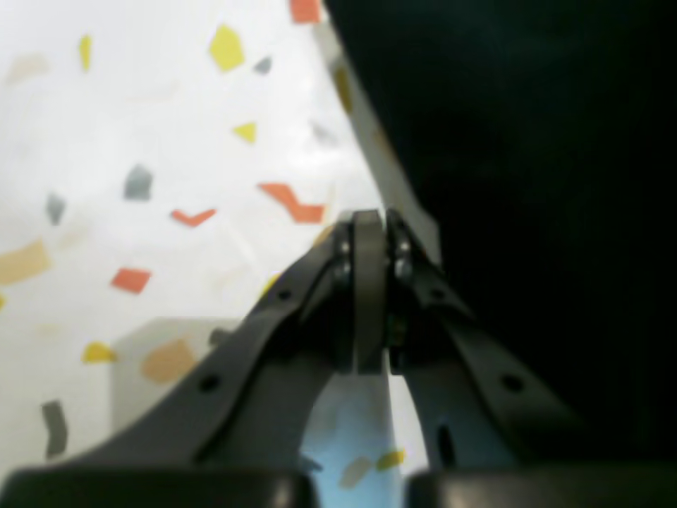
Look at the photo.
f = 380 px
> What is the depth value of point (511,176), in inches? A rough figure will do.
5 in, roughly.
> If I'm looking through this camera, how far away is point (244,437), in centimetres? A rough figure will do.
Estimated at 6 cm.
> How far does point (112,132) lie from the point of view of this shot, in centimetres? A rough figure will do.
11 cm or so.
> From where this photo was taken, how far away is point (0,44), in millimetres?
Depth: 102 mm.
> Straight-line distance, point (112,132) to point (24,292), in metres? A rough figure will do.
My estimate is 0.05 m.
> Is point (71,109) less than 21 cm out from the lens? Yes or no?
Yes.
